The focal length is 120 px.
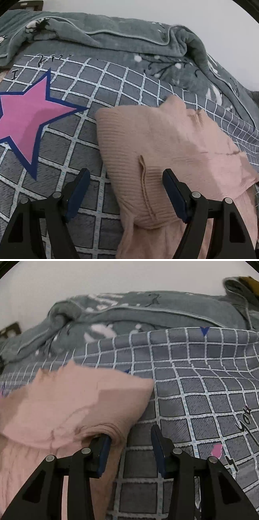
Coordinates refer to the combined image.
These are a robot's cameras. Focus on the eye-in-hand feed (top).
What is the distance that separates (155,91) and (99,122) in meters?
0.17

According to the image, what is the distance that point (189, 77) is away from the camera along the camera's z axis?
0.29m

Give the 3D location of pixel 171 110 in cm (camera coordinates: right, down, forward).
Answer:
(8.2, -3.8, 22.7)

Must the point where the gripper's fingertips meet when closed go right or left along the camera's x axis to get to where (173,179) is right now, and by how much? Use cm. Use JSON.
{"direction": "right", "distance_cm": 4.0}

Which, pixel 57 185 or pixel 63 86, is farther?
pixel 63 86

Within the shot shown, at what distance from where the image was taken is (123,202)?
0.10 m

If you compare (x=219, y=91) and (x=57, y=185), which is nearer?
(x=57, y=185)

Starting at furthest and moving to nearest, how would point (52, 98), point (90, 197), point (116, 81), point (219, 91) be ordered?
point (219, 91) > point (116, 81) > point (52, 98) > point (90, 197)

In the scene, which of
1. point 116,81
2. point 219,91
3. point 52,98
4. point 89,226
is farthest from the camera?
point 219,91

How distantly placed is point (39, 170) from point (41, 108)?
0.09 m

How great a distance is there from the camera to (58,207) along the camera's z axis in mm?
56

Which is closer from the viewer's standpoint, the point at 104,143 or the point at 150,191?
the point at 150,191

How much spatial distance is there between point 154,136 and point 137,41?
9.81 inches

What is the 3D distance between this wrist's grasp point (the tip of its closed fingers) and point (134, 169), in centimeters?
1.8

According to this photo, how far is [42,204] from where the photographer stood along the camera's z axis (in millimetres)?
56

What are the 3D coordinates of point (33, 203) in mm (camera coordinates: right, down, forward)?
(-68, 51, 54)

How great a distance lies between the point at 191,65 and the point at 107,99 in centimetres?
27.1

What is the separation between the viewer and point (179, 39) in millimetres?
253

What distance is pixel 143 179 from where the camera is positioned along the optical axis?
0.352ft

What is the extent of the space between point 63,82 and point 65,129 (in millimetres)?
99

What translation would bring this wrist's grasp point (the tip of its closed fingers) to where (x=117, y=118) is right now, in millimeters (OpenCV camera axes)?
(-10, -57, 18)

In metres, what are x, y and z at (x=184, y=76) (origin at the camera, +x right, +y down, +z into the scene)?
(0.150, -0.146, 0.288)

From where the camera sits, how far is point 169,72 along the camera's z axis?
0.942 ft

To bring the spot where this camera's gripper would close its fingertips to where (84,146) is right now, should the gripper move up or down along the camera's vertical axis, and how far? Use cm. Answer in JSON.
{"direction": "up", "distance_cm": 2.5}

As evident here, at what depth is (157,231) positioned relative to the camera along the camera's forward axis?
0.267 ft

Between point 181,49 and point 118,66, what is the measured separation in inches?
7.81

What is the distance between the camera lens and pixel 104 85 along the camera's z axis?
208mm
